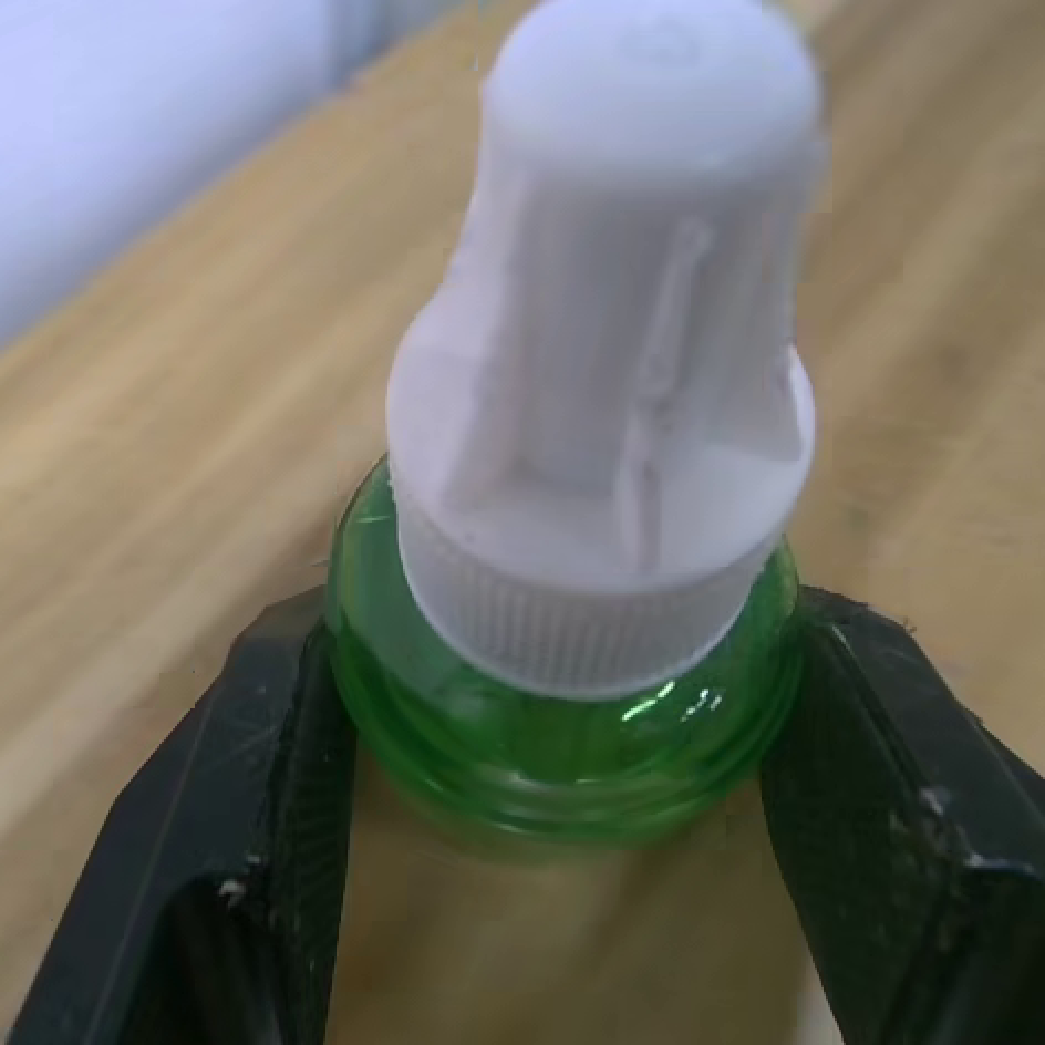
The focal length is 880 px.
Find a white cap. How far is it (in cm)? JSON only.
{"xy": [598, 415], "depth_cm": 5.4}
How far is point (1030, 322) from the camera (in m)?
0.123
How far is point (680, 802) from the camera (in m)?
0.074
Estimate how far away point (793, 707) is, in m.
0.078
